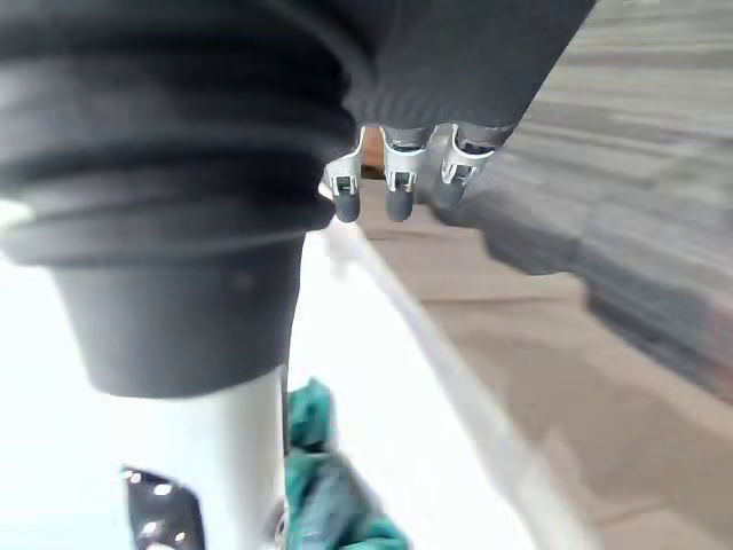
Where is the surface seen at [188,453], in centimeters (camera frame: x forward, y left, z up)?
(5.6, 2.7, -2.7)

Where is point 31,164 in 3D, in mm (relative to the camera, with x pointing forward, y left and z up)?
(42, 40, 15)

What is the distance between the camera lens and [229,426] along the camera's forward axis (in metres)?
0.06

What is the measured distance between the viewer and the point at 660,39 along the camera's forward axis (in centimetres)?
53.0

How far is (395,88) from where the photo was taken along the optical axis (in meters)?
0.08

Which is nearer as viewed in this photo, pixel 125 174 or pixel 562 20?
pixel 125 174

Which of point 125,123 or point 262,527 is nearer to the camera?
point 125,123

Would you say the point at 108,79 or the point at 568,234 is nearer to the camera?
the point at 108,79

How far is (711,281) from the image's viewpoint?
1.613 ft

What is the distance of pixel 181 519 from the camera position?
57 mm

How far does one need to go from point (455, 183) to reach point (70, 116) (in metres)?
0.15

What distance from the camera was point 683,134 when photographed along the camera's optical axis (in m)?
0.51

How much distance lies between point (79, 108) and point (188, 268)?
0.02 meters

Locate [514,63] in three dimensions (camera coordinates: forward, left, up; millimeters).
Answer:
(78, -36, 51)

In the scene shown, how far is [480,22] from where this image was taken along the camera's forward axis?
66 mm

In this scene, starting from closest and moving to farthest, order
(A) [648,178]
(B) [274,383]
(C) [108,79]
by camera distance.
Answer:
(C) [108,79] < (B) [274,383] < (A) [648,178]

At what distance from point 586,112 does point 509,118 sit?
27.66 inches

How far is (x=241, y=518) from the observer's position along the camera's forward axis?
2.42 inches

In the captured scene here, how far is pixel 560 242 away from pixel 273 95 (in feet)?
2.44

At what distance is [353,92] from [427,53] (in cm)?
1.7

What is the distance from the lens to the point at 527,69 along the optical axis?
0.08 meters

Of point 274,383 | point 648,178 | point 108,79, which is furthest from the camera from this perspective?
point 648,178
